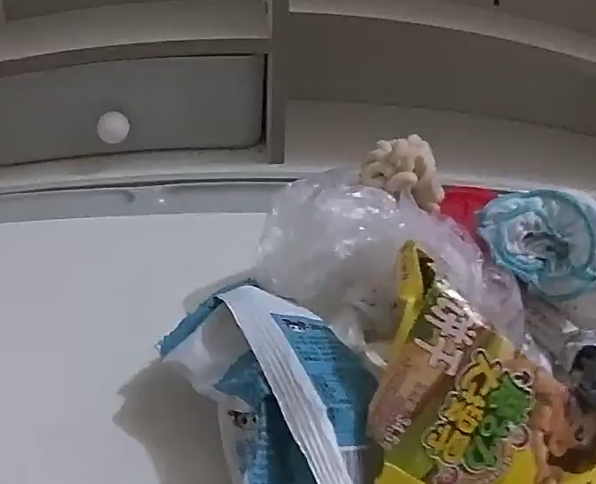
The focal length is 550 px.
depth of the spot at pixel <199, 97>
(Unit: centimetres) Return JSON.
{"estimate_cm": 39.4}

What's the z-distance of the spot at pixel <586, 386> from the camera, in centimetres? Return JSON.
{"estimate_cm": 17.8}

What is the direct line distance between the spot at pixel <586, 386> and the spot at pixel <92, 233>, in centimetres? Return JSON.
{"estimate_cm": 29.1}

How far from the camera would you say the spot at pixel <18, 248> is, in centimetres? Return JSON.
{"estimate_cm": 31.9}

Find the depth of the spot at pixel <191, 191>. (Unit: centimetres) Return JSON.
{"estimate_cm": 36.6}

